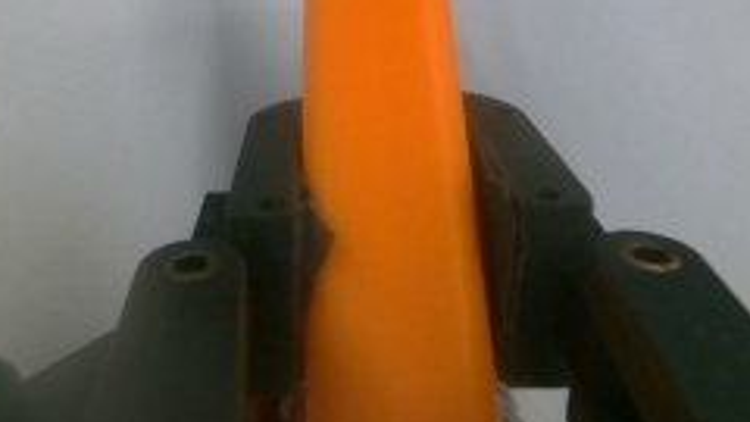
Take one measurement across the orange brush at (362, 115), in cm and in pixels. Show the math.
Physical size ≈ 2.1 cm
Opposite edges: (304, 116), (463, 115)
Size in the image = √((463 − 304)² + (116 − 115)²) = 159 px
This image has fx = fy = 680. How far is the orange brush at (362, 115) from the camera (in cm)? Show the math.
Distance = focal length × physical size / size in the image = 680 × 2.1 / 159 = 9.0 cm
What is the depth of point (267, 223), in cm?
7.5
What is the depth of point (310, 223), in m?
0.080
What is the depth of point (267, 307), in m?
0.076
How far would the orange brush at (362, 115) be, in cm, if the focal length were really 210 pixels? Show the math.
Distance = focal length × physical size / size in the image = 210 × 2.1 / 159 = 2.8 cm
